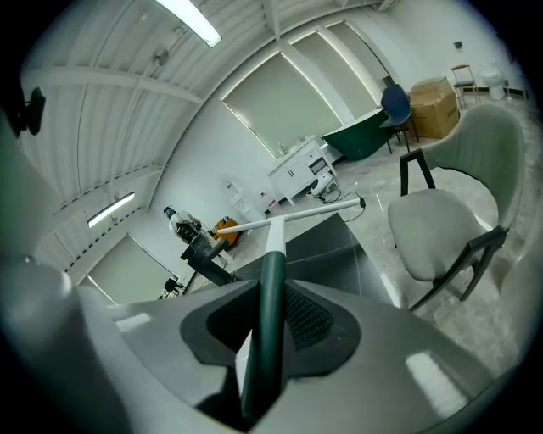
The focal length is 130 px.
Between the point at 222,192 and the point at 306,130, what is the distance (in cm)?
235.0

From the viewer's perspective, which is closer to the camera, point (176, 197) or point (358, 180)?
point (358, 180)

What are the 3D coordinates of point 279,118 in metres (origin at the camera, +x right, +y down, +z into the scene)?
(0.192, -1.983, 2.186)

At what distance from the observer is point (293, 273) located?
0.261m

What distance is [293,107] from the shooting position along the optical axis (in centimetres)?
205.1

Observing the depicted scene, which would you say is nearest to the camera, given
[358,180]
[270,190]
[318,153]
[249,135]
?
[358,180]

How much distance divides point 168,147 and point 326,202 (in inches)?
137.98

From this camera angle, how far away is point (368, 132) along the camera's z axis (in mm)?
1491

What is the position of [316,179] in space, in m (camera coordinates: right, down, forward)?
(0.744, -0.615, 1.959)

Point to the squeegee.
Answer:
(270, 272)

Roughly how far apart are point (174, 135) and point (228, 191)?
5.980ft

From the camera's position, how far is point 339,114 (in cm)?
197.8

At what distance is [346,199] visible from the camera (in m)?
1.462

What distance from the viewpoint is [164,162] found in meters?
2.487

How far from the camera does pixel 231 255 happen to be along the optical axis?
9.379ft

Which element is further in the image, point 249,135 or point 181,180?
point 181,180

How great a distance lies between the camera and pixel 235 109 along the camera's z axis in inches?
84.25

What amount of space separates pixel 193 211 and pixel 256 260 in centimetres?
364.4
